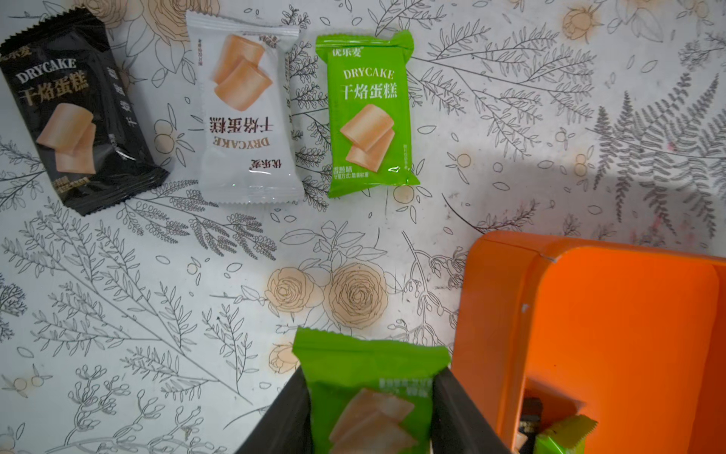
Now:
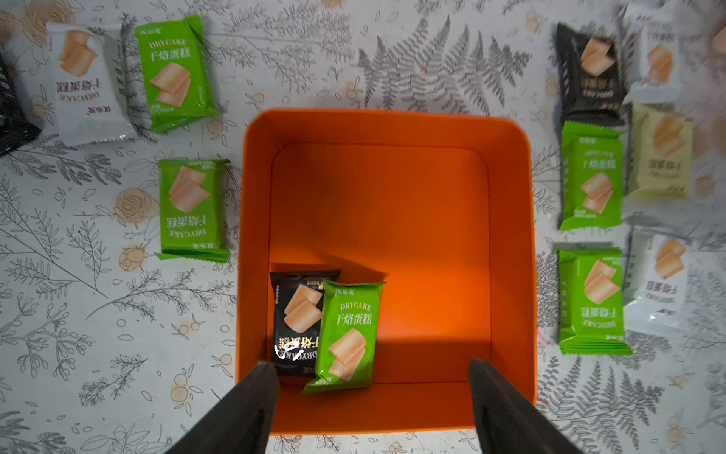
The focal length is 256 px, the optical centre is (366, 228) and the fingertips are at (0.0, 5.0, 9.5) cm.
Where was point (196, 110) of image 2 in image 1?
[395, 177]
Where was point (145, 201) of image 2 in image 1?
[306, 286]
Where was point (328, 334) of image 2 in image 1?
out of view
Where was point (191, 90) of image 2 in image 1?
[393, 149]
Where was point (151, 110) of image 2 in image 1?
[336, 172]
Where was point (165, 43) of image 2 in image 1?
[364, 73]
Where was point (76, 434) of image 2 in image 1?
out of view
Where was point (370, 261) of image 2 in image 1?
[568, 386]
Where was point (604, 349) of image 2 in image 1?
out of view
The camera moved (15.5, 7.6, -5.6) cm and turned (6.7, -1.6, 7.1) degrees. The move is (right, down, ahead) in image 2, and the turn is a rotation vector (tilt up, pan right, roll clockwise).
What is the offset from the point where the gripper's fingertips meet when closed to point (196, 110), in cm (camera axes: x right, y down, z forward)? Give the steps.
Same point in image 1: (395, 177)
Lens distortion: small
Without the rotation = (395, 177) rotated by (-6.7, 1.6, -7.1) degrees = (397, 204)
Parallax in x = 397 − 196 = 201 px
Pixels from centre = 397 − 366 = 31 px
Depth = (focal length × move right − pixels from centre × move ahead) / parallax = (256 × 15.5 − 31 × (-5.6)) / 201 = (3968 − (-173.6)) / 201 = 4141.6 / 201 = 20.6 cm
Right of the camera ≈ -13.8 cm
Down from the camera ≈ -8.9 cm
From the fingertips = (right, down, depth) − fingertips = (-13.8, -8.9, 20.6) − (0.0, 5.0, 9.5) = (-13.8, -13.9, 11.1) cm
If I closed now, would that point be between the fingertips? no
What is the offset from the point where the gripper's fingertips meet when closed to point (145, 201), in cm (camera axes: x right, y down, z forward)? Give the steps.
Same point in image 1: (306, 286)
Lens distortion: small
Without the rotation = (306, 286) rotated by (-6.7, 1.6, -7.1) degrees = (321, 325)
Parallax in x = 321 − 145 = 176 px
Pixels from centre = 321 − 366 = -45 px
Depth = (focal length × move right − pixels from centre × move ahead) / parallax = (256 × 15.5 − (-45) × (-5.6)) / 176 = (3968 − 252) / 176 = 3716 / 176 = 21.1 cm
Right of the camera ≈ -18.4 cm
Down from the camera ≈ -2.1 cm
From the fingertips = (right, down, depth) − fingertips = (-18.4, -2.1, 21.1) − (0.0, 5.0, 9.5) = (-18.4, -7.1, 11.6) cm
If I closed now, would that point be between the fingertips? no
